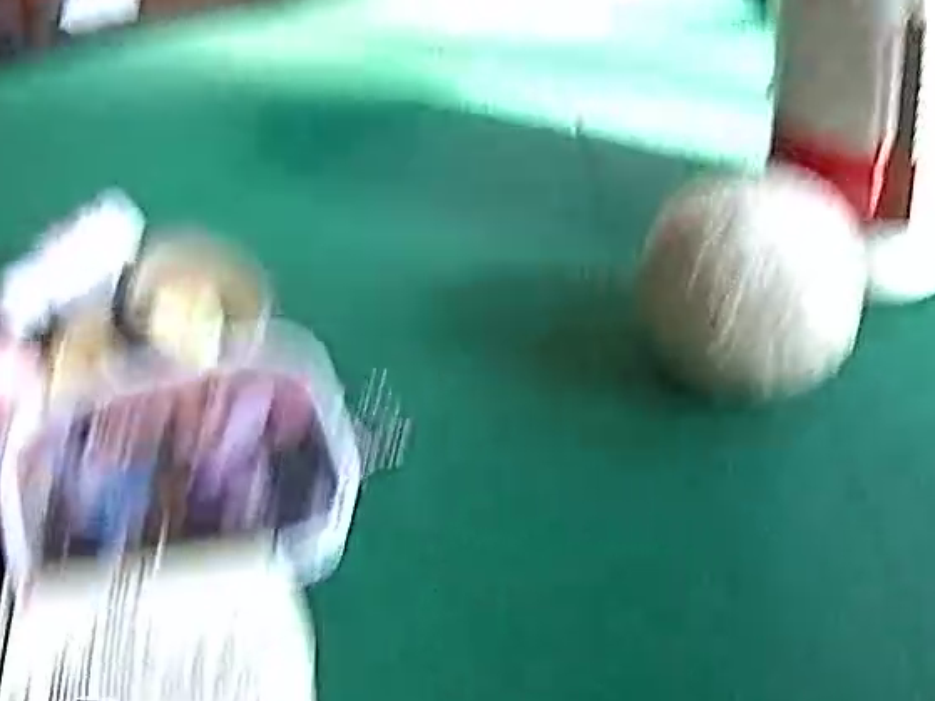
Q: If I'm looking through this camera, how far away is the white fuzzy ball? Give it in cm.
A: approximately 29.9 centimetres
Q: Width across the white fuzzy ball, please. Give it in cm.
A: approximately 7.1 centimetres
